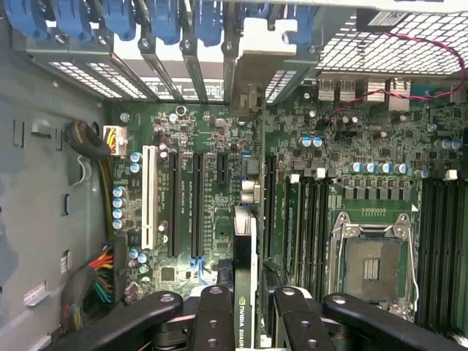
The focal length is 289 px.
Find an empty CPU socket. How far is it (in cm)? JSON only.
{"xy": [374, 263], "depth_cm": 25.8}
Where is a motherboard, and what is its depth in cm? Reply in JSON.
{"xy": [217, 241], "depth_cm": 25.4}
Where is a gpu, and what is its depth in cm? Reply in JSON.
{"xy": [246, 241], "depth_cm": 13.3}
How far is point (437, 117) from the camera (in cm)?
25.6
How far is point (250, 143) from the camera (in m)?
0.252
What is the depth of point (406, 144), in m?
0.255
